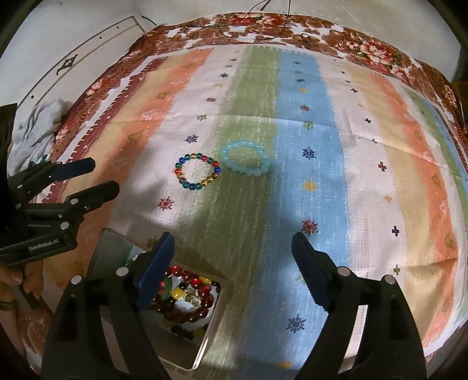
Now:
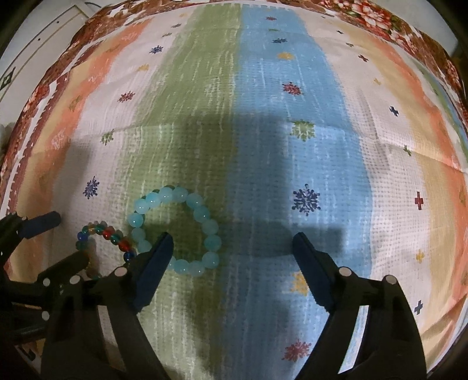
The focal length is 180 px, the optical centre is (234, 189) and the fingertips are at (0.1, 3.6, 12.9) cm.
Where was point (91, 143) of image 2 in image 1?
[187, 119]
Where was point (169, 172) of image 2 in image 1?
[244, 135]
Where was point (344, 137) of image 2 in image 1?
[329, 129]
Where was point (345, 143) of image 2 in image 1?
[329, 132]
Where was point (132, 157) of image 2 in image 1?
[221, 128]
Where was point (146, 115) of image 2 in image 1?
[228, 110]
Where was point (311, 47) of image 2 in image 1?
[320, 85]
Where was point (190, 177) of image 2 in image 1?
[255, 138]
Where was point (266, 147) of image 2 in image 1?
[290, 130]
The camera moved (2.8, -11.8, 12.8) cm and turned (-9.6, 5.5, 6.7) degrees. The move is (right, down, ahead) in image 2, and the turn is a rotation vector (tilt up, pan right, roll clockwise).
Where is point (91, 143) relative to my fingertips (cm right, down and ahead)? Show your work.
Same point in image 1: (187, 119)
Lens distortion: too large to triangulate
Estimated depth: about 15.0 cm
Right of the camera: about -16.0 cm
Down from the camera: about -5.1 cm
From the fingertips = (right, down, depth) - fingertips = (-16.0, -5.1, 15.0) - (0.1, 3.6, 12.9) = (-16.1, -8.7, 2.1) cm
If I closed now, would that point be between the fingertips? no
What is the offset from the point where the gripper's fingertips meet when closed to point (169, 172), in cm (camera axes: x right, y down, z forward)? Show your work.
Same point in image 1: (244, 135)
Lens distortion: small
Corrected for the turn = (244, 135) rotated by (9.6, -5.5, -6.7) degrees = (218, 100)
Parallax in y = 100 - 172 = -72 px
Pixels from centre = 100 - 189 = -89 px
Depth = (focal length * move down - pixels from centre * move ahead) / parallax = (180 * (-11.8) - (-89) * 12.8) / (-72) = (-2124 - (-1139.2)) / (-72) = -984.8 / (-72) = 13.7 cm
Right of the camera: about -5.1 cm
Down from the camera: about -1.3 cm
From the fingertips = (right, down, depth) - fingertips = (-5.1, -1.3, 13.7) - (0.1, 3.6, 12.9) = (-5.2, -4.9, 0.8) cm
If I closed now, would that point be between the fingertips? no
